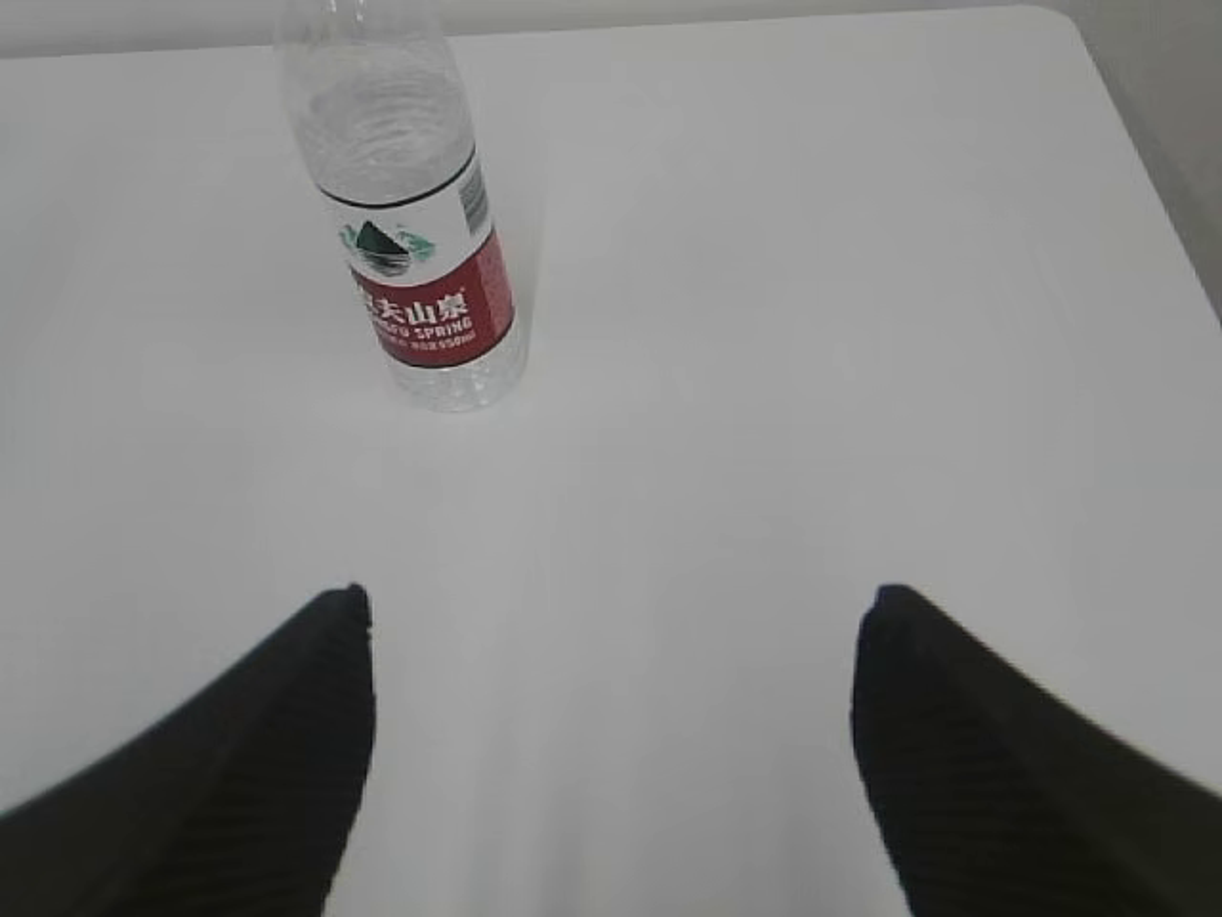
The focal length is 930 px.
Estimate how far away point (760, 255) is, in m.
0.477
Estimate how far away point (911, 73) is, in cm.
56.2
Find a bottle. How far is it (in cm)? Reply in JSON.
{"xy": [405, 214], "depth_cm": 33.5}
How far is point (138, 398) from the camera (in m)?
0.446
